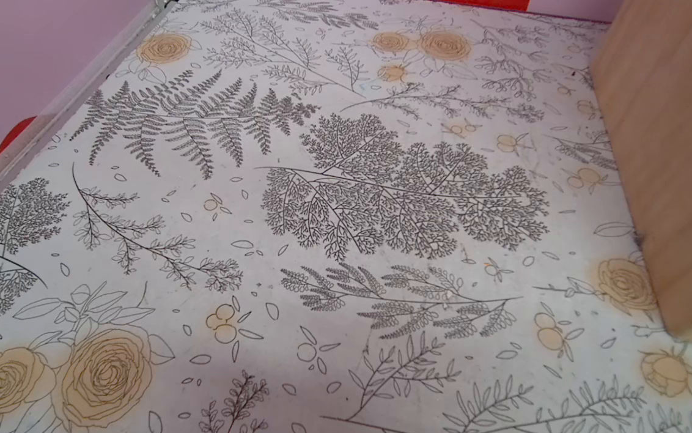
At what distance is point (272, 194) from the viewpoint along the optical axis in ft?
0.75

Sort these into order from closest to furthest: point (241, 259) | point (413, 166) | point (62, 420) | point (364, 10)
point (62, 420) < point (241, 259) < point (413, 166) < point (364, 10)

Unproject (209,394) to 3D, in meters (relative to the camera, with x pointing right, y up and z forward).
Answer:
(-0.056, -0.068, 0.161)

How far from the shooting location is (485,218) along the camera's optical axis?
0.23 metres

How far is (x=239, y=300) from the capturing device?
0.614ft

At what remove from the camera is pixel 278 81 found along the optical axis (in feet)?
0.95

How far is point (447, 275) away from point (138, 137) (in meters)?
0.20

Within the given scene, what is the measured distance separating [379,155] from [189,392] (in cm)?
15.8

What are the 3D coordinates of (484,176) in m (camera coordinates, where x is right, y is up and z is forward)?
(0.078, 0.021, 0.243)

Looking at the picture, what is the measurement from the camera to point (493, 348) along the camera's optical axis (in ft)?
0.60

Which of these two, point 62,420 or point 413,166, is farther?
point 413,166

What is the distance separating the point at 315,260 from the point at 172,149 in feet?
0.38

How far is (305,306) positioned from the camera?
18.7 centimetres

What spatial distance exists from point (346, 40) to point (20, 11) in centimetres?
23.9

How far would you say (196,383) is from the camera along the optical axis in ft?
0.54

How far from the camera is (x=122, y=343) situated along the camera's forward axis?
17.1cm

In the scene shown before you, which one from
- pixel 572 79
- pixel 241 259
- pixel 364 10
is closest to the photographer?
pixel 241 259

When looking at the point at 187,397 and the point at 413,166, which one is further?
the point at 413,166

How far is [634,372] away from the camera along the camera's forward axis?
17.9 centimetres

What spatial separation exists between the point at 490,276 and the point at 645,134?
11.3 cm

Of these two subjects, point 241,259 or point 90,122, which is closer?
point 241,259

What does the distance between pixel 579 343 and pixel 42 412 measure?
0.737 ft

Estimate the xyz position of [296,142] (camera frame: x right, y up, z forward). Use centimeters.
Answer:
(-3.2, 4.3, 25.3)
